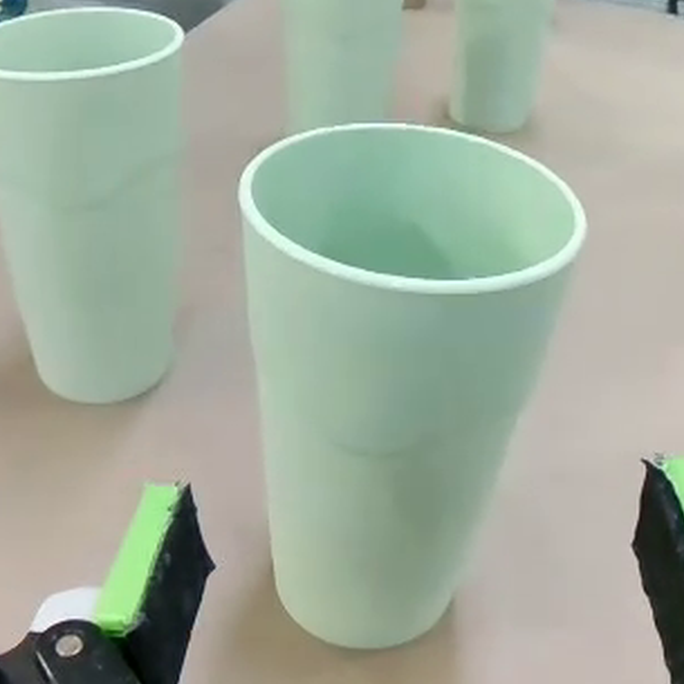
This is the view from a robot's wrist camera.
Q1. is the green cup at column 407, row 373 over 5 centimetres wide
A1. Yes.

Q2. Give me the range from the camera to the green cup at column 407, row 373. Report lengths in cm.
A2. I'd say 18.0 centimetres.

